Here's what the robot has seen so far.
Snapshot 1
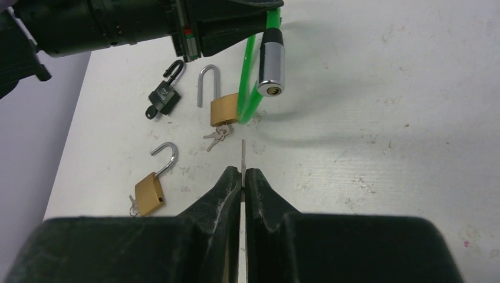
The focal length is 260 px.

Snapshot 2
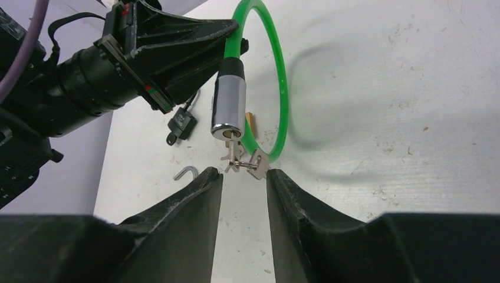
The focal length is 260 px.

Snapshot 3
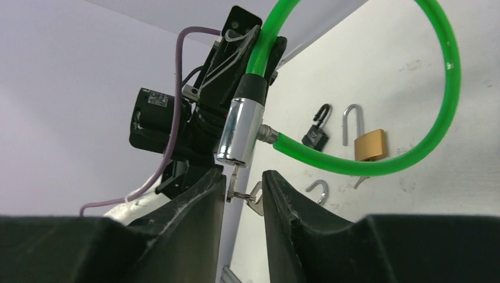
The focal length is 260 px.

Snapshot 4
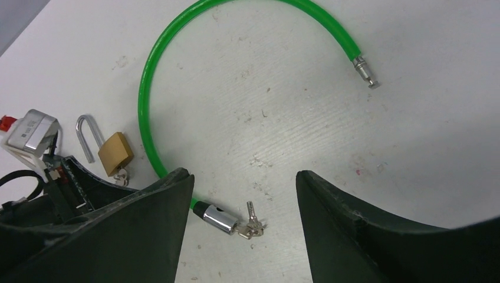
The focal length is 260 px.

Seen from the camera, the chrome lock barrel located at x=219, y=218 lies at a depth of twelve inches.
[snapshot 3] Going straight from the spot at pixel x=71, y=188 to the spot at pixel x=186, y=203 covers thirty-two inches.
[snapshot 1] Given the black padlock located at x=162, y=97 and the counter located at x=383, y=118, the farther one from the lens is the black padlock.
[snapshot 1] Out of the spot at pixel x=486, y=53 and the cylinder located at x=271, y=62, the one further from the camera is the spot at pixel x=486, y=53.
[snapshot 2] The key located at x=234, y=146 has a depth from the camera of six inches.
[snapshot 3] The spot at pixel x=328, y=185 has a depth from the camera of twenty inches.
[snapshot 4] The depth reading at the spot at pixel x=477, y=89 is eight inches.
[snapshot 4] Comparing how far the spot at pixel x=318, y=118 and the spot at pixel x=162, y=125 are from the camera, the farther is the spot at pixel x=162, y=125.
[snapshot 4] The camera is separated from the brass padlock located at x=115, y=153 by fifteen inches.
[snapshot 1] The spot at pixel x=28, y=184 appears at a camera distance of twenty-six inches.
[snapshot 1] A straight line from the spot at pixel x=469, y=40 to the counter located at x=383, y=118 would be five inches long.
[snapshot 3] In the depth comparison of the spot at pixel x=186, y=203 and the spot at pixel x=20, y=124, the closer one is the spot at pixel x=186, y=203.
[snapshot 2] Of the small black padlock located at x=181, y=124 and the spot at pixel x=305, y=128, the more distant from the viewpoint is the small black padlock located at x=181, y=124.
